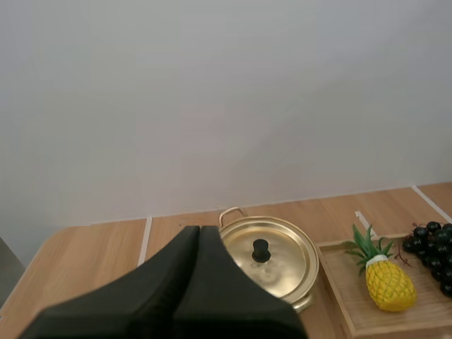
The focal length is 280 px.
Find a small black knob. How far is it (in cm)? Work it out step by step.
Pixel: (261, 254)
Edges: (261, 239), (261, 262)
Span in pixels = 262 - 239 = 23 px
True span ≈ 3.4 cm
Distance from the camera = focal length × true span / span in pixels = 280 × 3.4 / 23 = 41.4 cm
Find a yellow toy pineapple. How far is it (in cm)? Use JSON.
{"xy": [390, 286], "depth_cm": 37.3}
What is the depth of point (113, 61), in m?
0.44
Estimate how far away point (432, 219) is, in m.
0.55
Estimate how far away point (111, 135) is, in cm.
50.8
